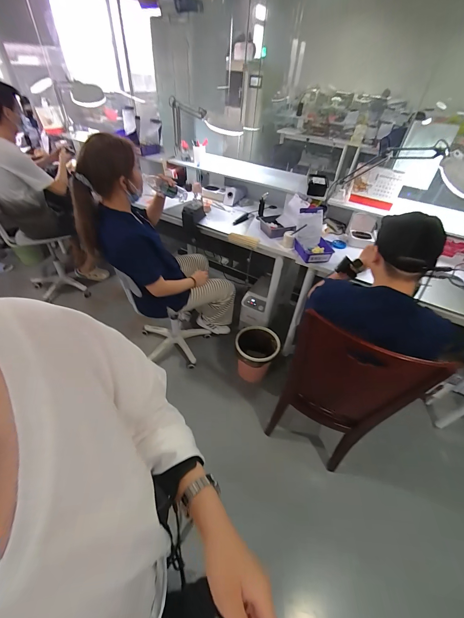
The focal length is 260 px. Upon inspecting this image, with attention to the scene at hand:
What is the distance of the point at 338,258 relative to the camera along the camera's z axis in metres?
1.372

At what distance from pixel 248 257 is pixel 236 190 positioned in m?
0.550

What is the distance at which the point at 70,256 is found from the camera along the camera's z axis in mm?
2291

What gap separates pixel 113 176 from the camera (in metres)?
0.950

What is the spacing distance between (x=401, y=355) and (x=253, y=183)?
1.407 metres

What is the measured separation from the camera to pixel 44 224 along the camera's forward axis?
173.1 centimetres

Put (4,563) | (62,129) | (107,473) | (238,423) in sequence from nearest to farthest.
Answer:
1. (4,563)
2. (107,473)
3. (238,423)
4. (62,129)

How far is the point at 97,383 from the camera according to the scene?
27.8cm

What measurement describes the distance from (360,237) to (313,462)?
122.8 centimetres

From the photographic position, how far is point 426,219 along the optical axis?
73.2cm

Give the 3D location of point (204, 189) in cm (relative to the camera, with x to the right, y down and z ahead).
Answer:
(-19.1, -83.9, 180.8)

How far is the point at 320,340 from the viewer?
875mm

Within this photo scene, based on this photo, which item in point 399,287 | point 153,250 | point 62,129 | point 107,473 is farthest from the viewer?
point 62,129

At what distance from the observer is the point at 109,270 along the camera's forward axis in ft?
7.223

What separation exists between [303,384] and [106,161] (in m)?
1.154

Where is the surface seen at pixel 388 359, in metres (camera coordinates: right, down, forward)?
(0.460, 0.149, 0.762)

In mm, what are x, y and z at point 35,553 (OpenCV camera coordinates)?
(-134, 167, 176)

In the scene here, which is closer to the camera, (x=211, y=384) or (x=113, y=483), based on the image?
(x=113, y=483)

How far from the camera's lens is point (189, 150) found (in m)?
1.805

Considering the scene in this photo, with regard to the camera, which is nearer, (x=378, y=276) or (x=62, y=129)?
(x=378, y=276)

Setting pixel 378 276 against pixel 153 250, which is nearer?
pixel 378 276

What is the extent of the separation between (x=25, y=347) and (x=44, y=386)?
0.036m

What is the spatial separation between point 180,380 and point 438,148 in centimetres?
182.1
